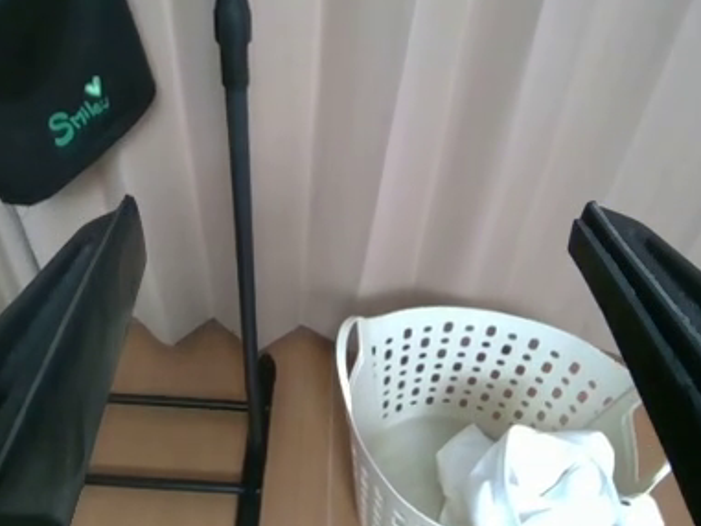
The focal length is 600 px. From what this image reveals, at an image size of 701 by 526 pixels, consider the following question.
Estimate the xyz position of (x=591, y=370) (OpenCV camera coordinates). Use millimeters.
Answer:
(378, 169, 961)

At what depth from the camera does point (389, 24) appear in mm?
803

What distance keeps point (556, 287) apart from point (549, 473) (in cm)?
48.2

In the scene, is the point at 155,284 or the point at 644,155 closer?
the point at 644,155

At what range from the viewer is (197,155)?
1001 mm

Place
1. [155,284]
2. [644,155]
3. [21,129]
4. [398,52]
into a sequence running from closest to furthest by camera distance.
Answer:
1. [21,129]
2. [398,52]
3. [644,155]
4. [155,284]

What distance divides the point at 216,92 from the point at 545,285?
28.19 inches

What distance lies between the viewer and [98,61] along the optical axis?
2.348 ft

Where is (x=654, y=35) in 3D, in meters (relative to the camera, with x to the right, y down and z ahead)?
(0.408, -0.307, 0.818)

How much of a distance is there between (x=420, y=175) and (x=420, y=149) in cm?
5.6

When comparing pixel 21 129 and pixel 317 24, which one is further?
pixel 317 24

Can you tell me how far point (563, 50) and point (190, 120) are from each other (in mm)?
568

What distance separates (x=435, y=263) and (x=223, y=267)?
412mm

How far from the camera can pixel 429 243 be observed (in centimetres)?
112.5

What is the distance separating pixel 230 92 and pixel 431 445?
0.802 metres

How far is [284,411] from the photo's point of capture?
3.887 ft

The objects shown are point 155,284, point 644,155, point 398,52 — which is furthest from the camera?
point 155,284

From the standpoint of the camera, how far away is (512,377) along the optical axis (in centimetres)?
106.6

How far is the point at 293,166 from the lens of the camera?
1.006 m

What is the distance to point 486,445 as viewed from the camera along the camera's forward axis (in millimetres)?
1128

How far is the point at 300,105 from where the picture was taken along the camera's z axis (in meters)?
0.932

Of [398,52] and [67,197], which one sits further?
[67,197]

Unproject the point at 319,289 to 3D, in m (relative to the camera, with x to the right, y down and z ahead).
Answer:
(-0.065, 0.054, 1.232)
